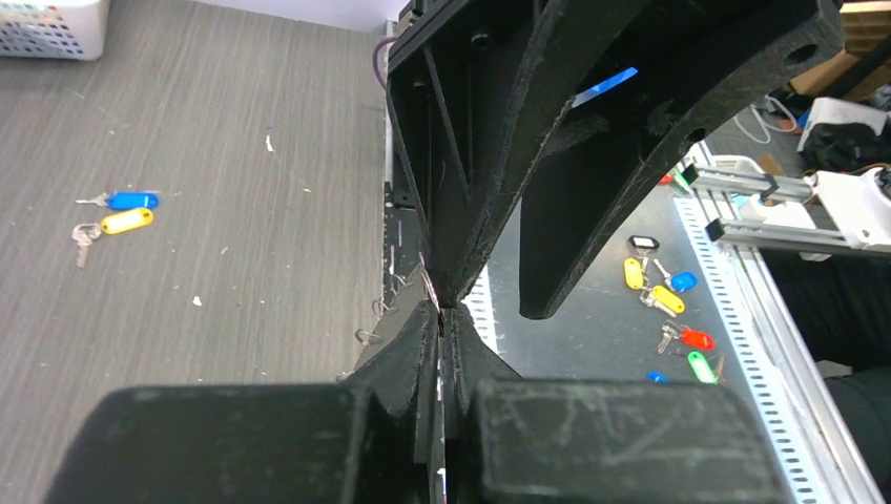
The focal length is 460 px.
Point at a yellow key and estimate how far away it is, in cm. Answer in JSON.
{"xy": [663, 294], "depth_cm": 61.2}
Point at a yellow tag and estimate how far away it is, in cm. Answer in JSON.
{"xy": [131, 219], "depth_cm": 48.9}
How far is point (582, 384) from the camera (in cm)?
3.5
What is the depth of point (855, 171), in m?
2.313
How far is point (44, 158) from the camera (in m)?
0.504
